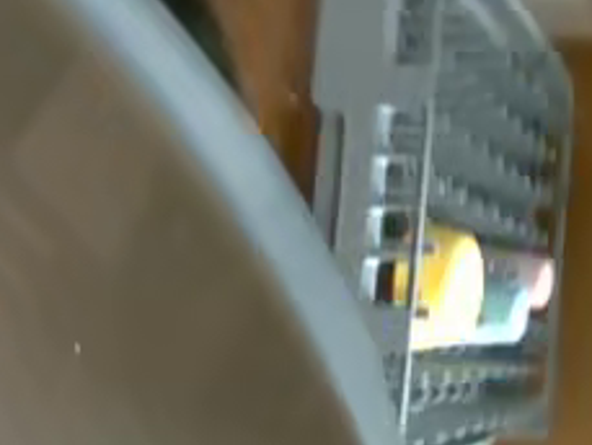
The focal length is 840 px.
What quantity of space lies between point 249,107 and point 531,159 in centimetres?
44.5

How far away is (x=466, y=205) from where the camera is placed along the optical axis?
80.4 cm

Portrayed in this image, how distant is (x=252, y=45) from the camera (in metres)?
0.603

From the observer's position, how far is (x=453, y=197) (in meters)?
0.778

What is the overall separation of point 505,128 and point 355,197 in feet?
0.892

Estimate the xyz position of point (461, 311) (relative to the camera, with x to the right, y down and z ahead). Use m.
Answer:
(0.147, 0.079, 0.727)

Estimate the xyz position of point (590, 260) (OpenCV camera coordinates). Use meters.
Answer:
(0.372, 0.047, 1.018)

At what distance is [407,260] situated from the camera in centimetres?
65.1

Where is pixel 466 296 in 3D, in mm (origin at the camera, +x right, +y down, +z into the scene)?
(153, 66, 734)

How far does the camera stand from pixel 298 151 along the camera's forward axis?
66.5cm

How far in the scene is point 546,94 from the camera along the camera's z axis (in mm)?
957

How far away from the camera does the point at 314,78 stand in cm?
68.3

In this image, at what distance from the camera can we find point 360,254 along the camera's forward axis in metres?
0.663

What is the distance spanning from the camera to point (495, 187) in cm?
85.2
